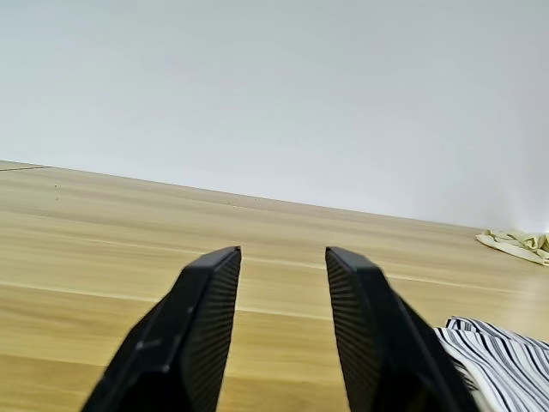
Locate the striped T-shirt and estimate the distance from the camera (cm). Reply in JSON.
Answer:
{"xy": [493, 360], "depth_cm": 19.7}

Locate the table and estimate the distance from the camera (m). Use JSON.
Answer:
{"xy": [104, 258], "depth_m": 0.281}

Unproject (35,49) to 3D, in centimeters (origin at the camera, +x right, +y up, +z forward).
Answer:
(-46.8, 33.3, 48.8)

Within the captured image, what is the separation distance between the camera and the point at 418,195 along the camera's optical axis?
0.66 metres

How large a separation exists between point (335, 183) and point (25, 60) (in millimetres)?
685

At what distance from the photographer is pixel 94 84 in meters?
0.52

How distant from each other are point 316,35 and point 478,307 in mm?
549

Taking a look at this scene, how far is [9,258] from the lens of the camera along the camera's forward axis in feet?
0.83

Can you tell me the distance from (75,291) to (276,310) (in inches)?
6.99

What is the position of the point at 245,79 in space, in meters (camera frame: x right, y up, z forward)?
(-0.068, 0.297, 0.541)

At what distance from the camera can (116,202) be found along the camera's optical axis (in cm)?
45.3

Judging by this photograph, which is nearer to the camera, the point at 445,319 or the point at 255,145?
the point at 445,319

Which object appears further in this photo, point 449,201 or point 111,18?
point 449,201

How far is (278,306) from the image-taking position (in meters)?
0.25

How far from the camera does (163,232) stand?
36.7 cm

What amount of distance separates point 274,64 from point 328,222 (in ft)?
1.13

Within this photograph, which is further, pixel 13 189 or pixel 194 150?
pixel 194 150

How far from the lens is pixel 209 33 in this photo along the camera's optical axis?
510mm

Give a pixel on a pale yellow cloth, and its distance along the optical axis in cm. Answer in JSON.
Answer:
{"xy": [519, 242], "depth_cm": 59.8}

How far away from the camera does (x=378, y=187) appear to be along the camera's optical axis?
0.65m
